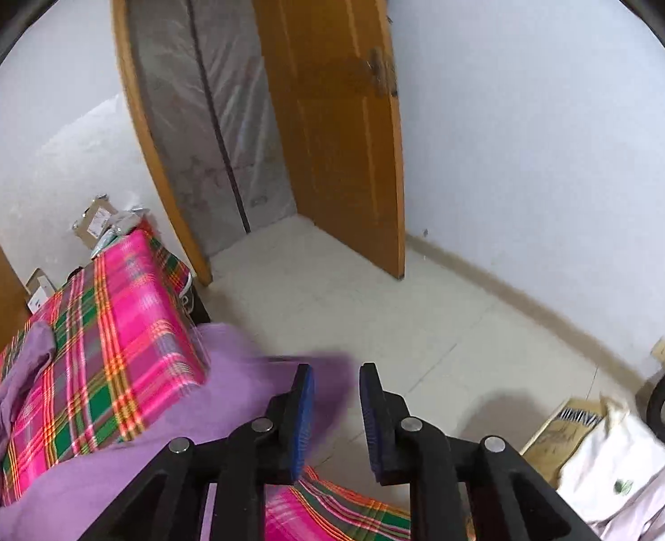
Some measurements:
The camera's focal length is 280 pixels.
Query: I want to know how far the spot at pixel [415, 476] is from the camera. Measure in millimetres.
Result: 55
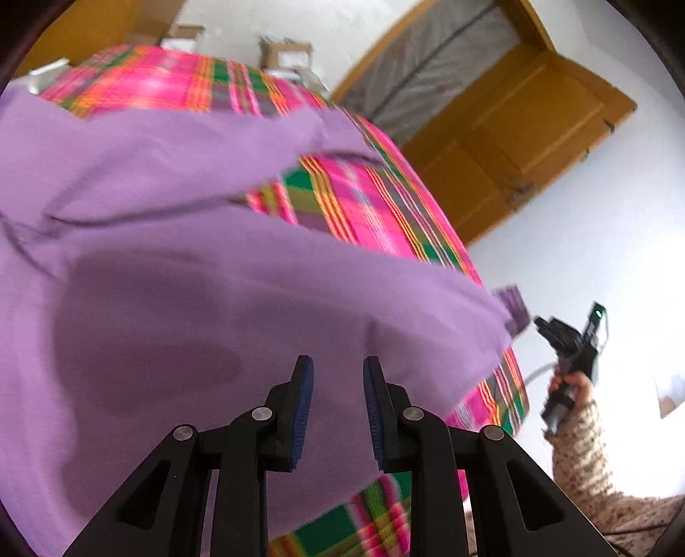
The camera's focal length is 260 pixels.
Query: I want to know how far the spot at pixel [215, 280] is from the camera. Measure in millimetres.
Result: 135
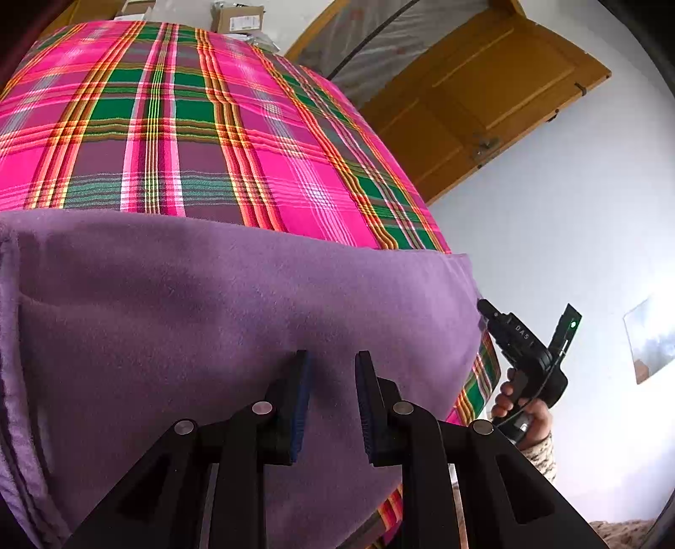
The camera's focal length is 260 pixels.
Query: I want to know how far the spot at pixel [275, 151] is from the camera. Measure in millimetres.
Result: 204
